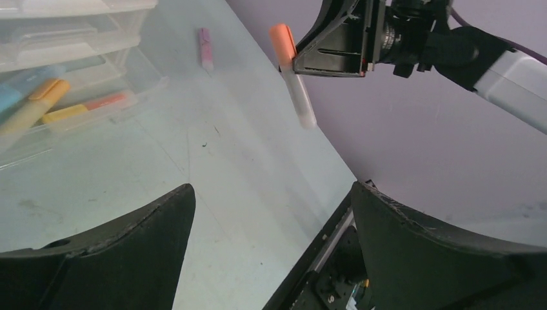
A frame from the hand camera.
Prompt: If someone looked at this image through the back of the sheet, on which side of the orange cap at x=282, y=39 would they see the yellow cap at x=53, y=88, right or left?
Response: right

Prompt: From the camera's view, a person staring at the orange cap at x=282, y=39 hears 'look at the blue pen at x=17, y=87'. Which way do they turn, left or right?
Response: left

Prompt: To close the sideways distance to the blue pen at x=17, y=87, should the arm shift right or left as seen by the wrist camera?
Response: left

